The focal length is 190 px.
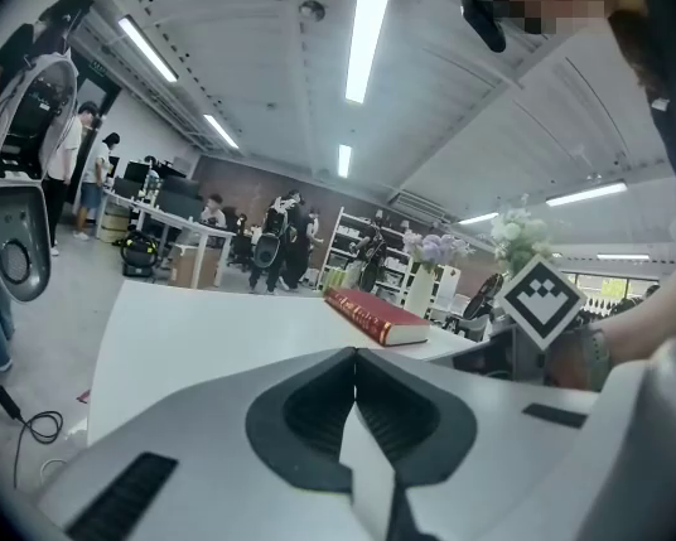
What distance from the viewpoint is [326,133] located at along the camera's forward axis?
9.436ft

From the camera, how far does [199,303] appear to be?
0.300 meters

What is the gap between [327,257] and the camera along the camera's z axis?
14.172 ft

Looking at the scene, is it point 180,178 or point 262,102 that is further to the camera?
point 262,102

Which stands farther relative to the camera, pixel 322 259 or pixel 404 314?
pixel 322 259

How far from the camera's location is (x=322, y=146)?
3.368 metres

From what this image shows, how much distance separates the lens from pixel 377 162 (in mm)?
3347

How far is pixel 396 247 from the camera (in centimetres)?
453.5

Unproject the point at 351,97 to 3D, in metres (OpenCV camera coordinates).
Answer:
(0.108, -1.753, 1.504)

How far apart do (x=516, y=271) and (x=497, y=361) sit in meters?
0.385

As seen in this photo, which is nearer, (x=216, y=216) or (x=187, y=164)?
(x=216, y=216)

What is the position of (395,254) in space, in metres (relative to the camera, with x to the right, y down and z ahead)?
(1.409, -0.398, 4.534)

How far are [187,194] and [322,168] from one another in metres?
3.194

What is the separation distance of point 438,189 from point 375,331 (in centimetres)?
418.1

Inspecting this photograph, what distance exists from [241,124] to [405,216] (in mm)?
4275

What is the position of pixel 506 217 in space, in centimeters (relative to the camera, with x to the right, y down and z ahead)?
(39.1, -11.9, 34.0)

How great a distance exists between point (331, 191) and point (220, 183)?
285.3 cm

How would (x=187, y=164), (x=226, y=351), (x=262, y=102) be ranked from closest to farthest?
1. (x=226, y=351)
2. (x=262, y=102)
3. (x=187, y=164)

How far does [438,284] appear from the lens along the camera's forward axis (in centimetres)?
453.8

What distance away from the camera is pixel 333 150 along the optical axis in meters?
3.415

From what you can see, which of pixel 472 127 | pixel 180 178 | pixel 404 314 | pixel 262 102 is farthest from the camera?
pixel 262 102

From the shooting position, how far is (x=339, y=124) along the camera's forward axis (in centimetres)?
252.8

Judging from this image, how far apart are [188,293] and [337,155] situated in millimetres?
4073
